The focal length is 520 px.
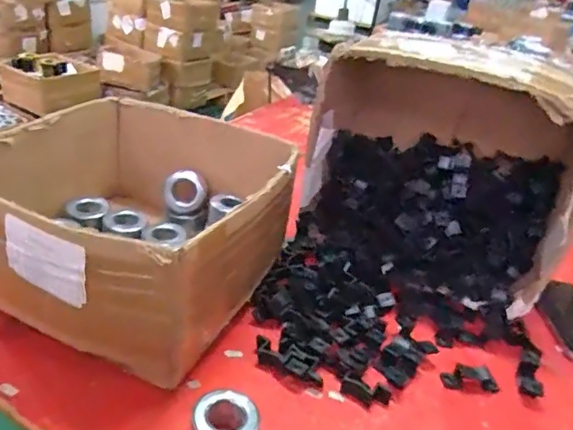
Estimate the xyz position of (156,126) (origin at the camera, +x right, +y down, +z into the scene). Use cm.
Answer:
(-19.1, -13.0, 74.8)

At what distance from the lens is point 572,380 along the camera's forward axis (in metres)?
0.638

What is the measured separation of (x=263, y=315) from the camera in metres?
0.654

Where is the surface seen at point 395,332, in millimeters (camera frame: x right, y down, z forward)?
(133, 145, 655)

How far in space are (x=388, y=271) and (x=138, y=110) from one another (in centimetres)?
43.5

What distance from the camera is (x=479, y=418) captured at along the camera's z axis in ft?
1.895

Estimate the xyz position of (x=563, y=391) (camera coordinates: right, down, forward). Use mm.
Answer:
(315, 201, 618)

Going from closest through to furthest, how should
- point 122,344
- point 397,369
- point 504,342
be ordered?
point 122,344
point 397,369
point 504,342

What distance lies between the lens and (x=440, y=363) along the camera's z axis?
0.630 meters

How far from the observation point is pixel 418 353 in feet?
2.076

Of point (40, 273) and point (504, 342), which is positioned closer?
point (40, 273)

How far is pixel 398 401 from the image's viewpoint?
0.571 m

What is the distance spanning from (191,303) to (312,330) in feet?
0.616

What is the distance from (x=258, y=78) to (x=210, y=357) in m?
1.269

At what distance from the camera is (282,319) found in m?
0.647

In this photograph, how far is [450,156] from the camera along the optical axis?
0.791 metres

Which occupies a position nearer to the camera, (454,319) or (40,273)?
(40,273)

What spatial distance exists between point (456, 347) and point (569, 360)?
14.2cm

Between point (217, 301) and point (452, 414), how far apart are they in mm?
281

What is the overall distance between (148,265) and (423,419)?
0.333 m

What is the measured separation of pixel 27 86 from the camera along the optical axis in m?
2.510

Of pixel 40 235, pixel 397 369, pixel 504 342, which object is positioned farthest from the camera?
pixel 504 342

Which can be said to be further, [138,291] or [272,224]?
[272,224]
